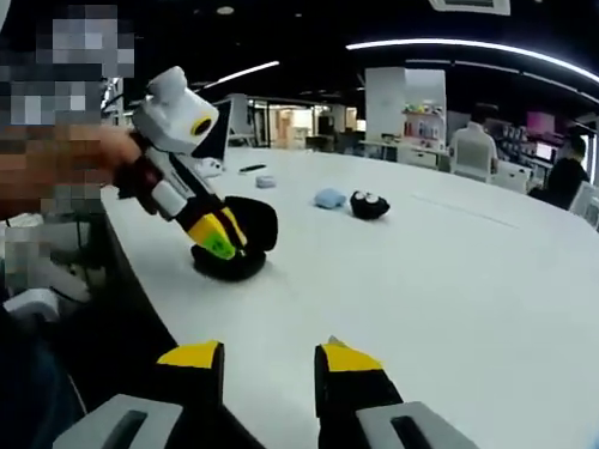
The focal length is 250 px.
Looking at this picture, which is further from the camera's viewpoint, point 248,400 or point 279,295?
point 279,295

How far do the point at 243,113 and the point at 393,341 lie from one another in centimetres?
615.5

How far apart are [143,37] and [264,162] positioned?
12.004ft

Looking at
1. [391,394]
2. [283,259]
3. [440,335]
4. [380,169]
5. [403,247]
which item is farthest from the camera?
[380,169]

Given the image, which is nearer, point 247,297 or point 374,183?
point 247,297

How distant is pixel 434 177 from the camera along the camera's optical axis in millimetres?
847

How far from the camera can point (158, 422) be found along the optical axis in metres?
0.042

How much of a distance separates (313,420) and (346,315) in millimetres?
101

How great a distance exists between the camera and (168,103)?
0.197 metres

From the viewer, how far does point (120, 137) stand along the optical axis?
0.639 feet

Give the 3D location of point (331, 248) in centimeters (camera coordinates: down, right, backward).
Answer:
(3.0, 4.1, -32.0)

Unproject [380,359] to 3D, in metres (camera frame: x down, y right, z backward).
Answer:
(0.096, 0.060, -0.157)

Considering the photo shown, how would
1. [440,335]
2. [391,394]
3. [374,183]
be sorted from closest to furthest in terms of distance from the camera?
[391,394]
[440,335]
[374,183]

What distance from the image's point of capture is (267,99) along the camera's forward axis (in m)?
5.428

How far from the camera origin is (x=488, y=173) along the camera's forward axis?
2057 millimetres

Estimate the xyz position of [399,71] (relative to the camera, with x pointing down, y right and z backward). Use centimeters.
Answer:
(-321.2, 220.2, -434.5)

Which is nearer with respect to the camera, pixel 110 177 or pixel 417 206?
pixel 110 177

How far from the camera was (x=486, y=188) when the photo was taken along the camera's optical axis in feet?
2.482

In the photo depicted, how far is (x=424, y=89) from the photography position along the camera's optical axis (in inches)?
128.26

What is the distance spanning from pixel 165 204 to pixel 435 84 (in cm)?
432.1

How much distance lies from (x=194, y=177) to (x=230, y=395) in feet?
0.731

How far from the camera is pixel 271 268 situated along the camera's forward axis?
0.272m

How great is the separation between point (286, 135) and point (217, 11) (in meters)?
3.489
